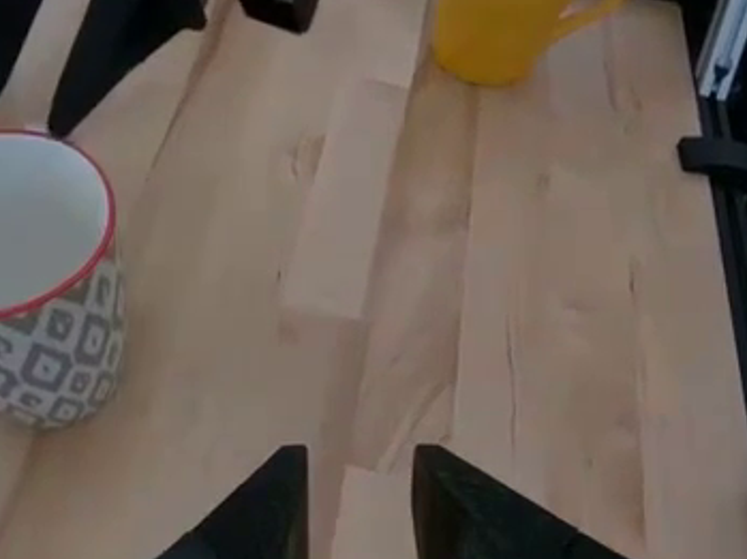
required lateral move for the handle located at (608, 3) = Right.
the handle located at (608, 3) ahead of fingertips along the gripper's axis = 38.2 centimetres.
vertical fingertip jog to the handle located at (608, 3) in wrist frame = Up 11.9 centimetres.
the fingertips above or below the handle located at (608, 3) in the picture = Below.
